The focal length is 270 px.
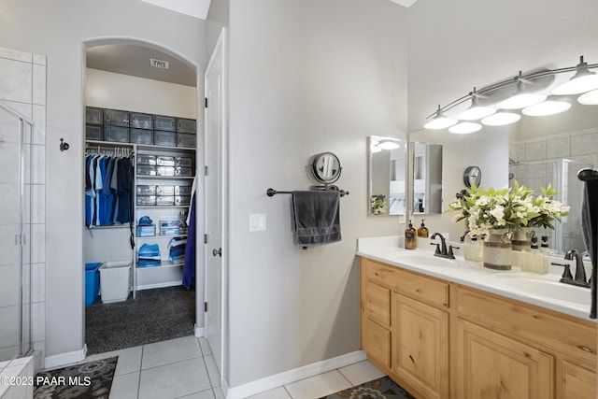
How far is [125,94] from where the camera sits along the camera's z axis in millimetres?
3848

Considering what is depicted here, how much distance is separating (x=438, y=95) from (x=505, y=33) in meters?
0.55

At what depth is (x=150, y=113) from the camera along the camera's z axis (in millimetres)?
3906

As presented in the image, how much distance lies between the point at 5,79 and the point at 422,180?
11.2 feet

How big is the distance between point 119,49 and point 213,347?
11.5 feet

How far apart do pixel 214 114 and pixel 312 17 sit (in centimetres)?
109

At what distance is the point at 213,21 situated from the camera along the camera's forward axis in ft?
7.58

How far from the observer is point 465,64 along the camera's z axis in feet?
6.69

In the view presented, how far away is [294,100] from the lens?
6.55 feet

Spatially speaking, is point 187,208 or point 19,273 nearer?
point 19,273

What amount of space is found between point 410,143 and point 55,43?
309 cm

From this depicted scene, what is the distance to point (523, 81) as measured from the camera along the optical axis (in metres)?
1.62

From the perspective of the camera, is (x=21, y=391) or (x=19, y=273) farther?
(x=19, y=273)

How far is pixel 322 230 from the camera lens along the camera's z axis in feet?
6.44

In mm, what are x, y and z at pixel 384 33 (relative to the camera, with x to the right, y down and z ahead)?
(766, -1489, 2387)

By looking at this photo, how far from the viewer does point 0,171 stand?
5.88ft

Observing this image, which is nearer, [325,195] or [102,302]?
[325,195]

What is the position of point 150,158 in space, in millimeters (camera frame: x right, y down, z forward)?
(-2108, -585, 3795)

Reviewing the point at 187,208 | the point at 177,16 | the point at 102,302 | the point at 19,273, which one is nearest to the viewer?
the point at 19,273

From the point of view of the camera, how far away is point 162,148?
3855 millimetres

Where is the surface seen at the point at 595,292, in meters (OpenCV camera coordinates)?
(0.71, 0.22, 0.64)

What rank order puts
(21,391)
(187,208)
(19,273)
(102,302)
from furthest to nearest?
(187,208) → (102,302) → (19,273) → (21,391)

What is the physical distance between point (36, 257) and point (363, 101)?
2.92 m
